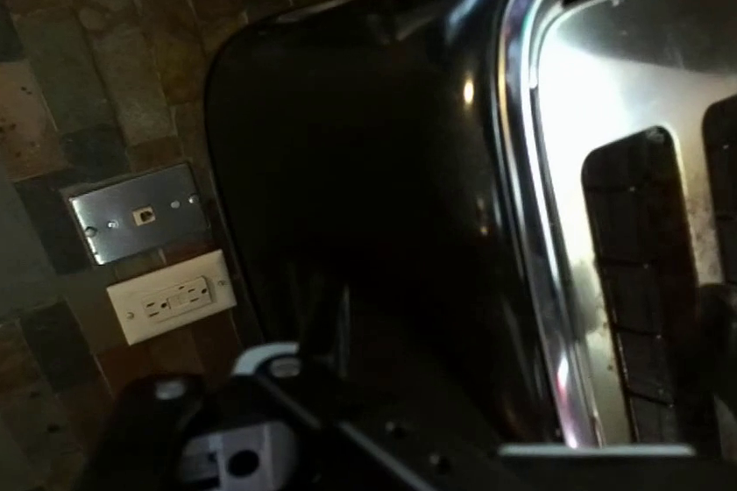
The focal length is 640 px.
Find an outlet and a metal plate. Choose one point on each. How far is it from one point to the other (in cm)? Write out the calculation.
Outlet: at (159, 301), depth ≈ 68.1 cm
Metal plate: at (140, 213), depth ≈ 63.7 cm
Difference across the image ≈ 9.1 cm
Depth difference = 68.1 - 63.7 = 4.4 cm
Straight-line distance = sqrt(difference across the image^2 + depth difference^2) = sqrt(9.1^2 + 4.4^2) = 10.1 cm
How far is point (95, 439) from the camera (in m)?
0.714
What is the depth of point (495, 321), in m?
0.168
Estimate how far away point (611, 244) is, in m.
0.199
